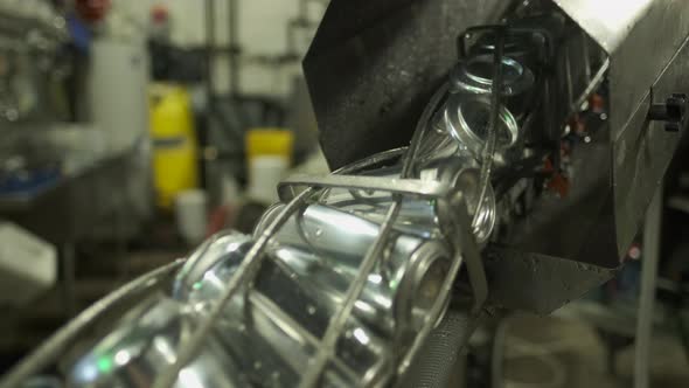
What's the physical length of the yellow plastic jug seen at [173, 143]?
a. 0.19 m b. 0.57 m c. 0.33 m d. 0.98 m
b. 0.57 m
Am I right that the yellow plastic jug seen at [173, 143] is wider than 0.43 m?
a. Yes b. No
b. No
What's the depth of the yellow plastic jug seen at [173, 143] in this frame?
a. 7.35 m b. 2.19 m c. 3.28 m d. 4.91 m
c. 3.28 m
